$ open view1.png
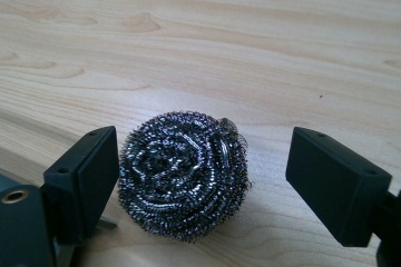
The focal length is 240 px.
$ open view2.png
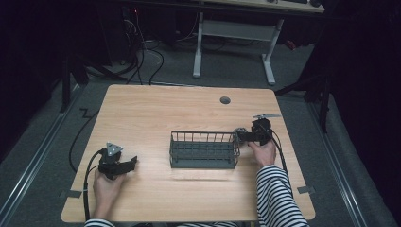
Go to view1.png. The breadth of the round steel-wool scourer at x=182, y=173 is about 5.7 centimetres.
